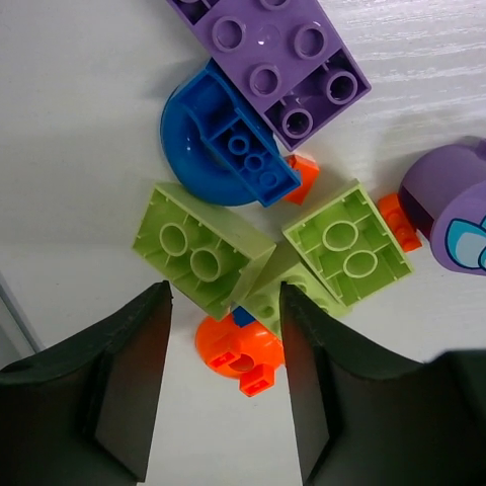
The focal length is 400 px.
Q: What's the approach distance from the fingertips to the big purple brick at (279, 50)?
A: 1.3 in.
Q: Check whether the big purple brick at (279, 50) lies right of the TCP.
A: Yes.
